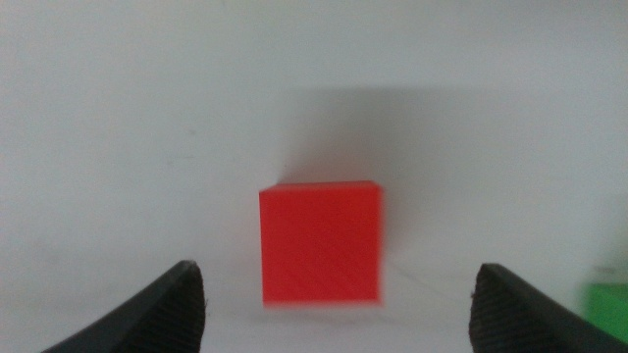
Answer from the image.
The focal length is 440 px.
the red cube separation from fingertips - 0.06 m
